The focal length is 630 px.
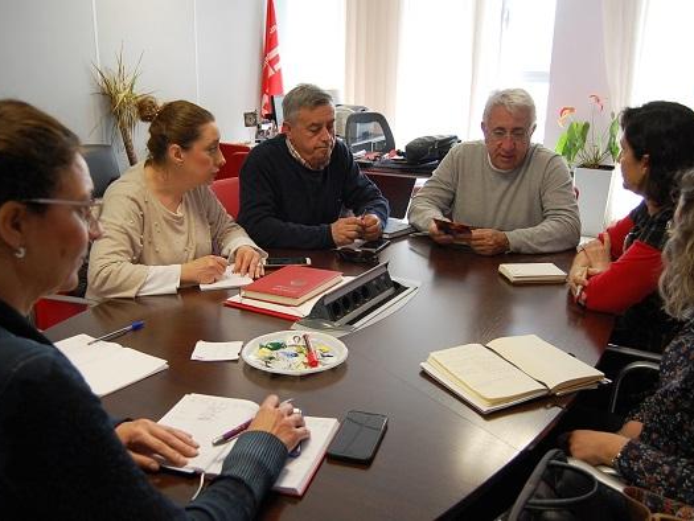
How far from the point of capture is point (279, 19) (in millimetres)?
6023

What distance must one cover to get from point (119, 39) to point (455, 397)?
405 cm

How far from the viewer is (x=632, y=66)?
4862 millimetres

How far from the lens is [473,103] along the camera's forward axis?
5440 millimetres

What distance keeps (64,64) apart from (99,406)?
390 centimetres

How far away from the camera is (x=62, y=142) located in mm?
789

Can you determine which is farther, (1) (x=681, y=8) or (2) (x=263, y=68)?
(2) (x=263, y=68)

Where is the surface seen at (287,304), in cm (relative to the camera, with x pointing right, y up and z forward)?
(-16, -12, 172)

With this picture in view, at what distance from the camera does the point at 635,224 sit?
2.07 meters

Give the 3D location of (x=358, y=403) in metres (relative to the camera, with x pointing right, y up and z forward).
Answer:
(0.02, -0.28, 1.23)

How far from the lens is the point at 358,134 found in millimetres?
4391

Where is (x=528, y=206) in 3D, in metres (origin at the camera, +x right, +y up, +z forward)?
(0.74, 0.22, 2.58)

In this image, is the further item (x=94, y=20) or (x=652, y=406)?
(x=94, y=20)

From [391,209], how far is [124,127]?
2175 mm

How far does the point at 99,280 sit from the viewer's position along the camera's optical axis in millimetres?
1765

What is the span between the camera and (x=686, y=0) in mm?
4616

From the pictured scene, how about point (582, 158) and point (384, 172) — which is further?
point (582, 158)

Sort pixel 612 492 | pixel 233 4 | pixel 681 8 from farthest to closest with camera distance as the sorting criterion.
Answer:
pixel 233 4, pixel 681 8, pixel 612 492

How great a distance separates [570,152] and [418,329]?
12.4 feet

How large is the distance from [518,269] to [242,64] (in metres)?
4.32

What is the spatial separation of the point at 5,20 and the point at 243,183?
2204 millimetres

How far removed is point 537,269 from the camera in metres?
2.07

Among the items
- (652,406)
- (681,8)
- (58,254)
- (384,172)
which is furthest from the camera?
(681,8)
